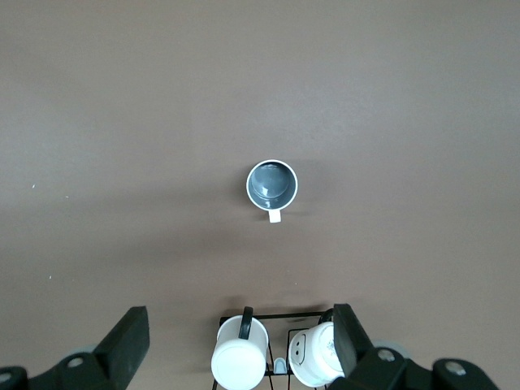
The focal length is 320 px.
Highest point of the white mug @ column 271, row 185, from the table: 4.3 centimeters
